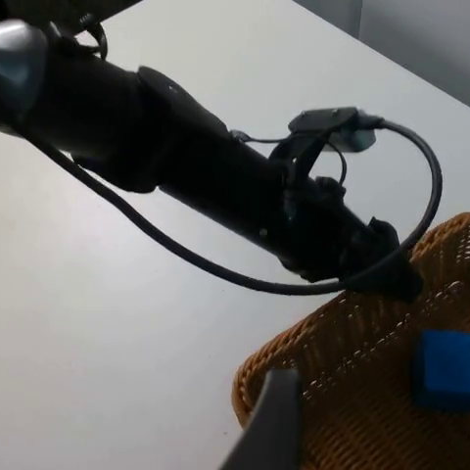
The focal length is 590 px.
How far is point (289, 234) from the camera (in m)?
0.390
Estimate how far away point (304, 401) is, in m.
0.512
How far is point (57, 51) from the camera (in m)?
0.274
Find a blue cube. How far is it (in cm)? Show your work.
Pixel: (449, 364)
Opposite edges: (451, 331), (451, 411)
Size in the image = 411 - 331 = 80 px
True size: about 6.8 cm
Distance from the camera = focal length * true size / size in the image = 590 * 6.8 / 80 = 50.1 cm
